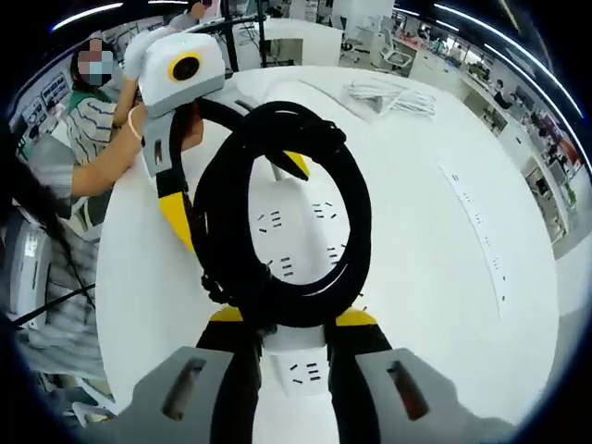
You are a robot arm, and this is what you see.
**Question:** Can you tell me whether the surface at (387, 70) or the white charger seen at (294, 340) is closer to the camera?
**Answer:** white charger seen at (294, 340)

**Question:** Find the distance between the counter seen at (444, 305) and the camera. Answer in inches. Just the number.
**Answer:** 6.4

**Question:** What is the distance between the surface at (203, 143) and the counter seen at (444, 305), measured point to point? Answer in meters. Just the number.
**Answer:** 0.405

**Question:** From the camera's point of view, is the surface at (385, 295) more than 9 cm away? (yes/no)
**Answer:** yes

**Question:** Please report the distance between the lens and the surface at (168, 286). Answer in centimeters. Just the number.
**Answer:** 17.3

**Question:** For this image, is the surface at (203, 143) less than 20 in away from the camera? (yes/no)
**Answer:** yes

